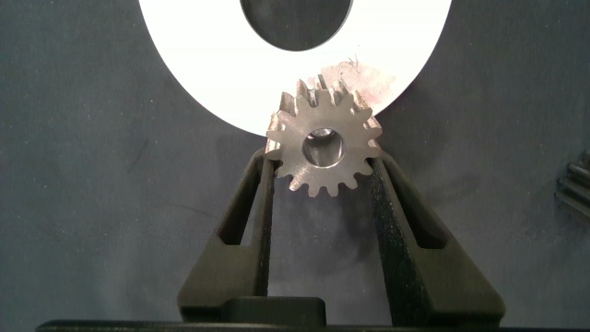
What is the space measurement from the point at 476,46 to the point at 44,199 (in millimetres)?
258

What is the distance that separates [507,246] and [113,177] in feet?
0.857

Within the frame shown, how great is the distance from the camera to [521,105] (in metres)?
0.165

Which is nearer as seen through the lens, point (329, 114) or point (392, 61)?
point (329, 114)

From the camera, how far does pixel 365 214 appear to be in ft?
0.628

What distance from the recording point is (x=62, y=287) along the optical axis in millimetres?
207

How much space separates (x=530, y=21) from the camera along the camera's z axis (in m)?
0.148

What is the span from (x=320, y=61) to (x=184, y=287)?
0.116m

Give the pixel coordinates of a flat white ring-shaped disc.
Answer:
(184, 55)

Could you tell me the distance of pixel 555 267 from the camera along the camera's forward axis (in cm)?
21.5

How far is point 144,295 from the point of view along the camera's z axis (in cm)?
21.3

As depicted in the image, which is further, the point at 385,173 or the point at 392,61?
the point at 392,61

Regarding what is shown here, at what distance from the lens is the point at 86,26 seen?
5.57 inches

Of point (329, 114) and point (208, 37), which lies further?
point (208, 37)

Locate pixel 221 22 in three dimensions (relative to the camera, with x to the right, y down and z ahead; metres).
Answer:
(-0.034, -0.066, 0.137)

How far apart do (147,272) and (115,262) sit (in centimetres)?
2.2

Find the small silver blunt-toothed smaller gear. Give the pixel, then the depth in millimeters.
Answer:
(322, 147), 127 millimeters

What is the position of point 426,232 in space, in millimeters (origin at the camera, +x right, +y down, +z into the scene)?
(38, 20, 86)

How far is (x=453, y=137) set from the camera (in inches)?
6.76
